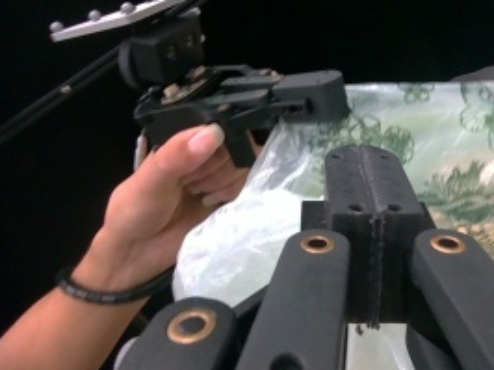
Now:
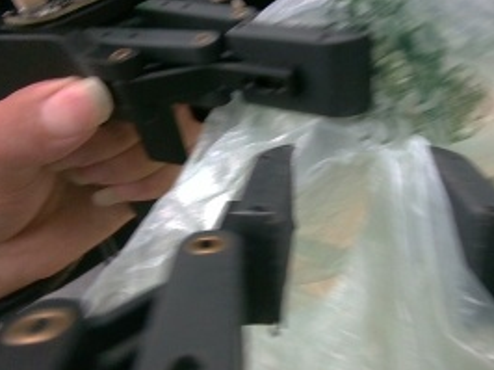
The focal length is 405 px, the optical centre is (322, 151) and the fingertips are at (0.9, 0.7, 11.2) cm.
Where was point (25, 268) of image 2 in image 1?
[164, 255]
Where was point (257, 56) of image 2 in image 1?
[288, 97]
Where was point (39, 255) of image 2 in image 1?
[173, 245]
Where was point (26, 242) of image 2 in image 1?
[166, 235]
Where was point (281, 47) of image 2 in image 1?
[299, 90]
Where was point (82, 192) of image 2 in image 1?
[195, 199]
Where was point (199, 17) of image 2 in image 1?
[256, 83]
